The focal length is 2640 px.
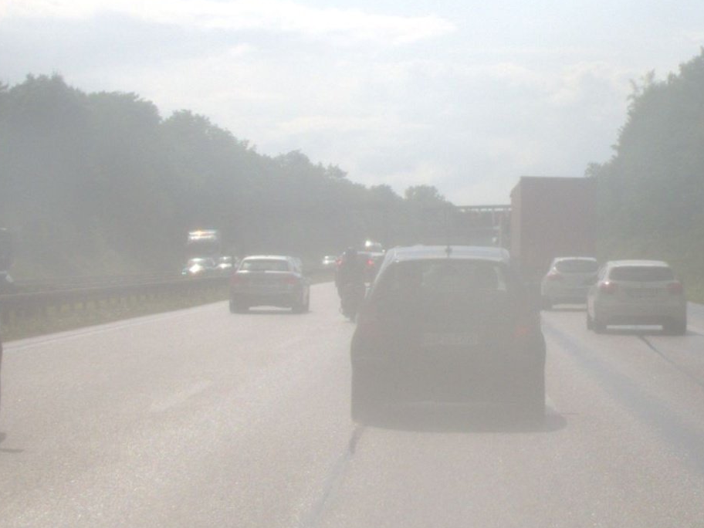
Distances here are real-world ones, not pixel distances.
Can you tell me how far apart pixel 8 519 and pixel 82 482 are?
8.26 ft

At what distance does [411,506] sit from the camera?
52.4ft

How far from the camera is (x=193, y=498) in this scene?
54.0ft

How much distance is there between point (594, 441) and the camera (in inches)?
840

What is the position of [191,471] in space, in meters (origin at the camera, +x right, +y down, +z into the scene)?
(-1.12, 1.45, 18.64)

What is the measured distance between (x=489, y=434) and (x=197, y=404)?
522cm

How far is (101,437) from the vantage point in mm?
21670

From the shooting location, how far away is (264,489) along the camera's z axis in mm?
17163

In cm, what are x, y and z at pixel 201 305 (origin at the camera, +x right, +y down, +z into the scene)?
(-407, 112, 7196)

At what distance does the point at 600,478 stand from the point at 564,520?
9.73 ft

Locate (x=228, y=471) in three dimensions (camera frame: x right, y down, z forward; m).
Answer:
(-0.87, 1.43, 18.51)

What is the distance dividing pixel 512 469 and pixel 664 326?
31733 mm

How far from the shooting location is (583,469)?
60.9ft

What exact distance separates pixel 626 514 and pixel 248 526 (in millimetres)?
2329

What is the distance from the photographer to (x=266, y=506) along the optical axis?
15903mm

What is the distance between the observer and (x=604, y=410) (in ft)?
84.9

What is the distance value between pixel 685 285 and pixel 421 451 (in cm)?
3020

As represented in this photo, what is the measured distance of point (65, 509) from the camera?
1573 centimetres
